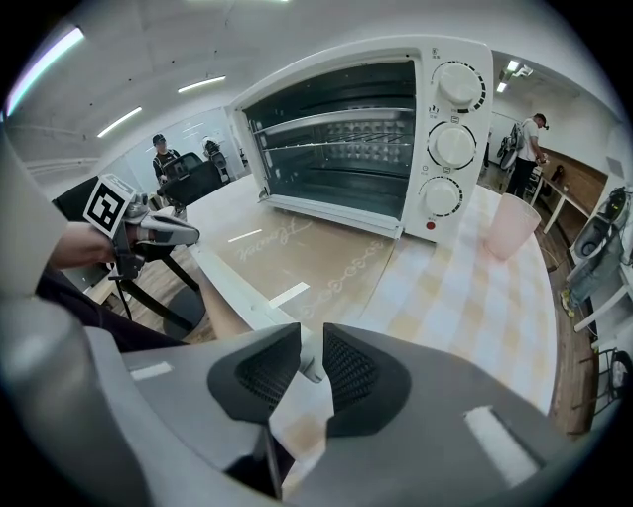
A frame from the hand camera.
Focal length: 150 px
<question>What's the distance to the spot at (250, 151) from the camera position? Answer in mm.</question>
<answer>Approx. 286 mm.</answer>
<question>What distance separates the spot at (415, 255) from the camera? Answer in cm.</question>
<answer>Approx. 20.7 cm.</answer>
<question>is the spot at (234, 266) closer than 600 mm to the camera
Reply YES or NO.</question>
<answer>YES.</answer>
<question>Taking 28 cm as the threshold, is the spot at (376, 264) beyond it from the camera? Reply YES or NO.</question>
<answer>NO.</answer>
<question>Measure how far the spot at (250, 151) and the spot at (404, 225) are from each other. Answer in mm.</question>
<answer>Approx. 353 mm.</answer>
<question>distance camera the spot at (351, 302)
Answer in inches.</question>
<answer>Approx. 7.0 in.</answer>
